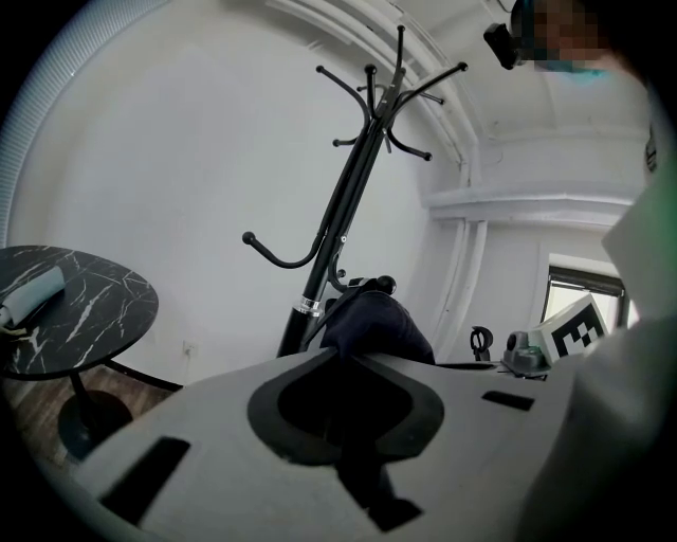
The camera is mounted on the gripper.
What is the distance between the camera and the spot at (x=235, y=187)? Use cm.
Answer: It's about 65.9 centimetres away.
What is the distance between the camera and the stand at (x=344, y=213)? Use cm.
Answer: It's about 24.8 centimetres away.
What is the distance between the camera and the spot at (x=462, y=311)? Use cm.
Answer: It's about 110.5 centimetres away.
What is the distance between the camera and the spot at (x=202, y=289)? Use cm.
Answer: It's about 64.6 centimetres away.
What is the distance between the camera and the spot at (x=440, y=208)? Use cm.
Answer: It's about 142.0 centimetres away.
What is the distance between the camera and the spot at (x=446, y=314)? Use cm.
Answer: It's about 119.9 centimetres away.
